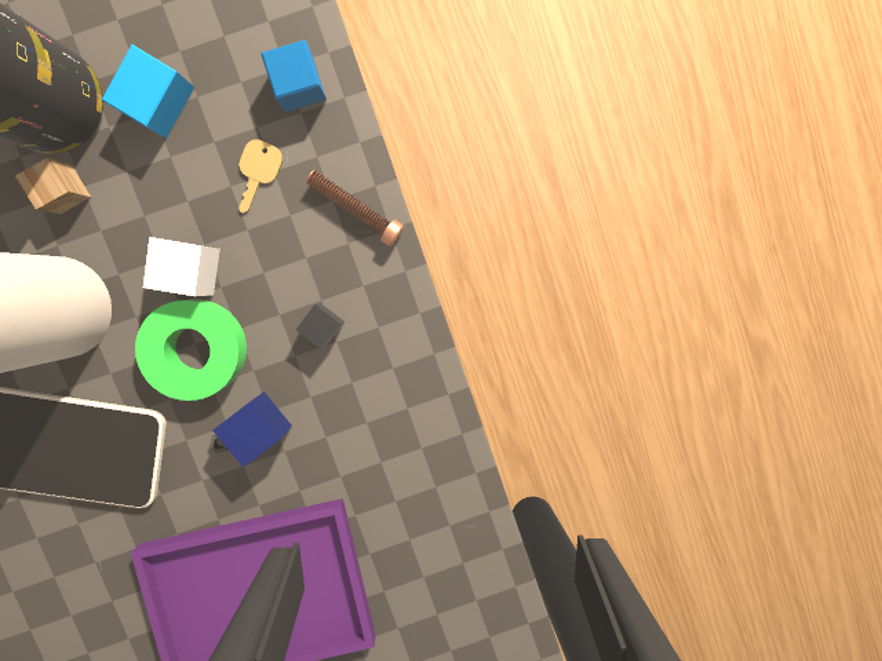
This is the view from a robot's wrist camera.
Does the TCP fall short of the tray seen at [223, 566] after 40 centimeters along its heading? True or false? False.
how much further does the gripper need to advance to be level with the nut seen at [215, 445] 25.0 centimeters.
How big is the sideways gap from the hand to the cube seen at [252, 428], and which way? Left 12.5 centimeters.
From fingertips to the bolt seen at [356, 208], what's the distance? 29.4 centimeters.
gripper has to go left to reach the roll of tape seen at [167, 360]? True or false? True.
